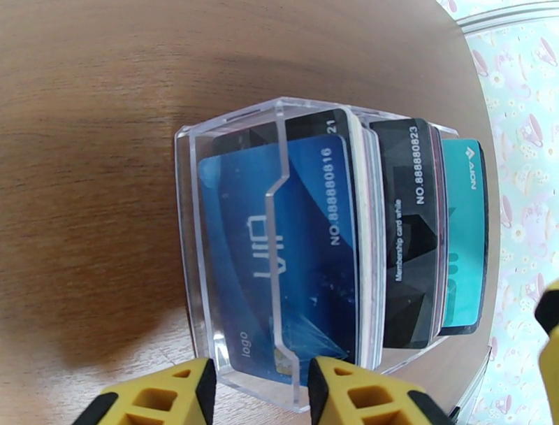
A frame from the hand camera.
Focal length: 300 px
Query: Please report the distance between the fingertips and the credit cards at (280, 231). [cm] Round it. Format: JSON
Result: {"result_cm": 5}
